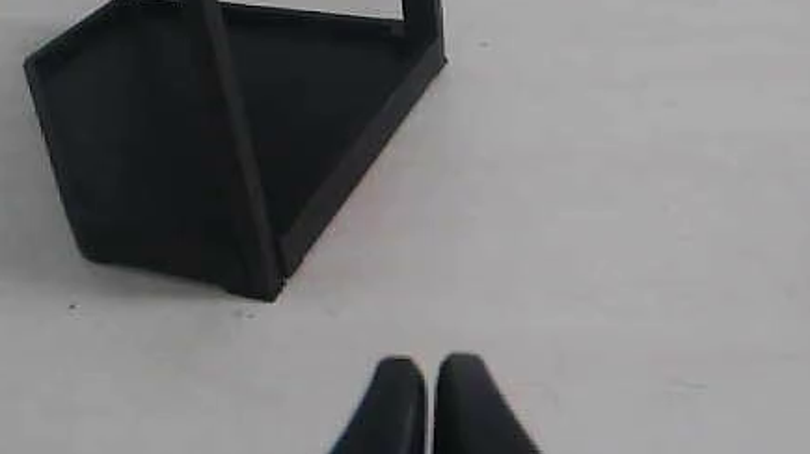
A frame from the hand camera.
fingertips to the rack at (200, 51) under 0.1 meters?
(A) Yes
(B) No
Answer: (B)
